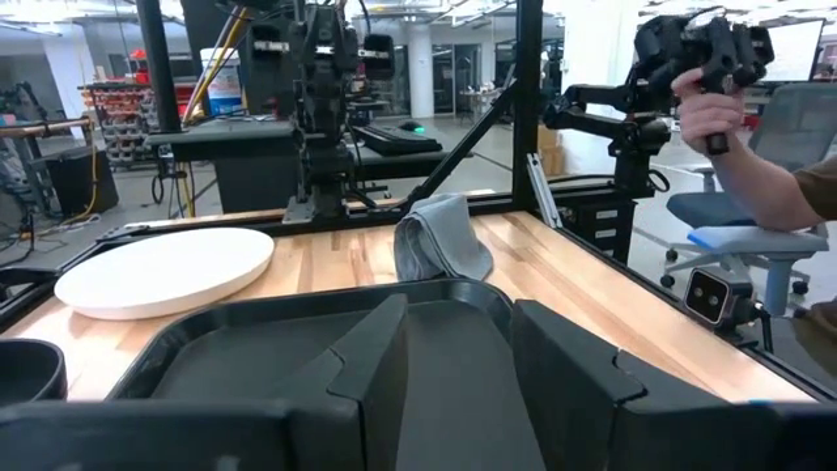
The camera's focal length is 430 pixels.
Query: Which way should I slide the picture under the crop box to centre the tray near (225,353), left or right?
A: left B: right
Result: B
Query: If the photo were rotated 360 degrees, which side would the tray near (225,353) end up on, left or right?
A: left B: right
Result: A
